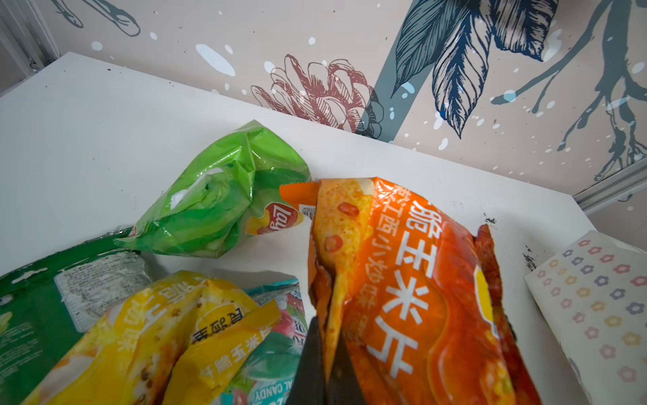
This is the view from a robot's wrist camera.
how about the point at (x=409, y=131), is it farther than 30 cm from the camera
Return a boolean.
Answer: true
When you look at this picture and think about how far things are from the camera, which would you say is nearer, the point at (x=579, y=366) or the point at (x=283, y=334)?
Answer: the point at (x=283, y=334)
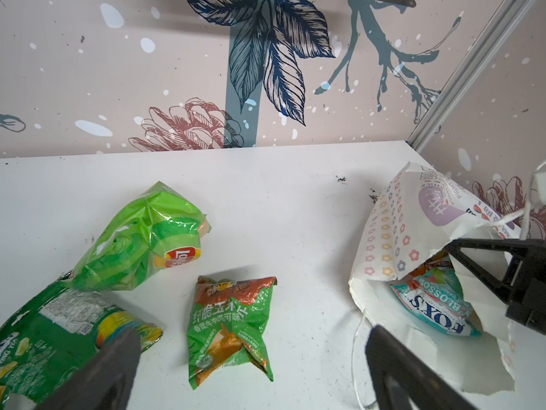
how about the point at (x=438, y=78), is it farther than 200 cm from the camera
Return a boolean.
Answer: false
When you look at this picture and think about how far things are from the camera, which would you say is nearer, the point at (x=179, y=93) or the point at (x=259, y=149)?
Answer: the point at (x=179, y=93)
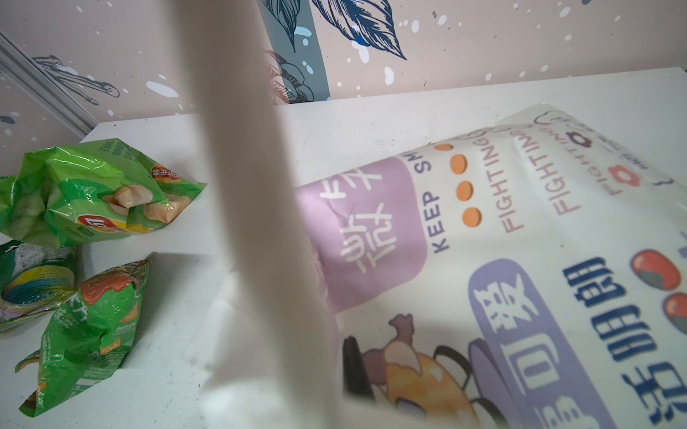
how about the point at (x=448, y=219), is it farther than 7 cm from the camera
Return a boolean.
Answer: true
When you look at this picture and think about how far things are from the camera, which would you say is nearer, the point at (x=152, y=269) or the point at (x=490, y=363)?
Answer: the point at (x=490, y=363)
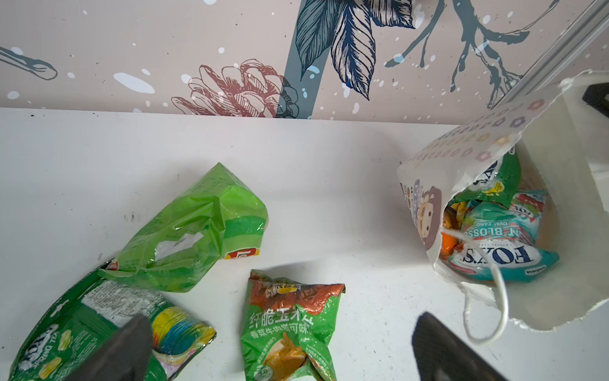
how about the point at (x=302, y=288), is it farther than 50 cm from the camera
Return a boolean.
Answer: false
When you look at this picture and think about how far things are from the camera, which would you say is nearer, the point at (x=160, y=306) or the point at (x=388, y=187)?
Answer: the point at (x=160, y=306)
